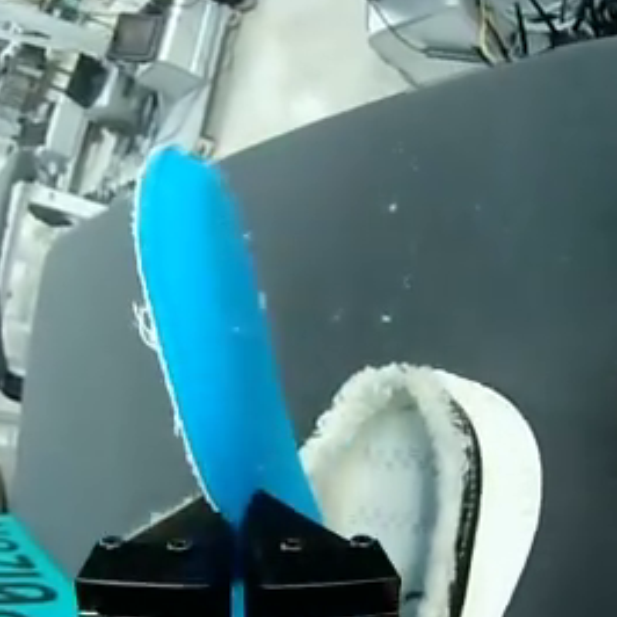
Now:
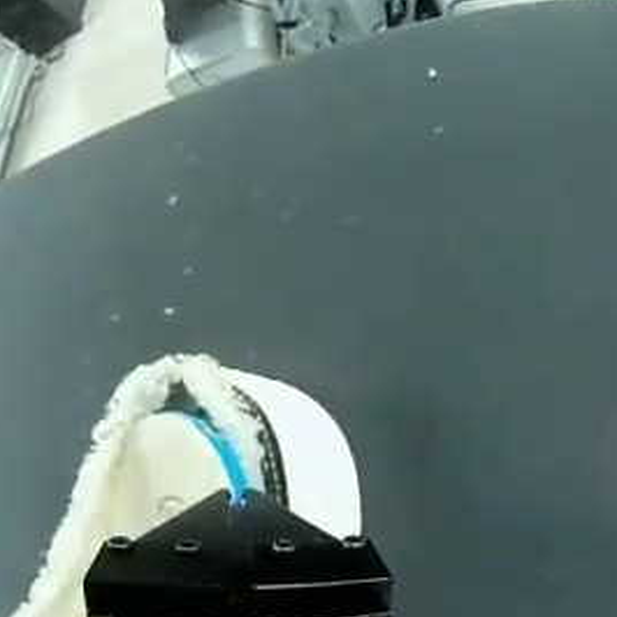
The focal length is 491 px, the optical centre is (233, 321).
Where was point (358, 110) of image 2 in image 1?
[573, 132]
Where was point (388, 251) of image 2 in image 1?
[593, 292]
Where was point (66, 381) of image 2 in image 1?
[280, 369]
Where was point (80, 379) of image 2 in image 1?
[294, 369]
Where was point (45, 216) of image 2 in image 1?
[263, 203]
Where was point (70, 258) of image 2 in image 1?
[289, 250]
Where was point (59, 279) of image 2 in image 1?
[278, 269]
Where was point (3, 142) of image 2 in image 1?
[204, 90]
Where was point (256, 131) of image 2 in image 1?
[473, 142]
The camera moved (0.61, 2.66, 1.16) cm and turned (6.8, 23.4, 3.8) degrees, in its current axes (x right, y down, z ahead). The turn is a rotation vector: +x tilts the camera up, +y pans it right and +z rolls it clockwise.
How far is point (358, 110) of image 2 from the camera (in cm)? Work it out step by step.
Match in image 1: (573, 132)
Lens distortion: too large to triangulate
Estimated depth ≈ 18.1 cm
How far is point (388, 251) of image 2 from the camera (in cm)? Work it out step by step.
Match in image 1: (593, 292)
Lens distortion: too large to triangulate
Estimated depth ≈ 16.2 cm
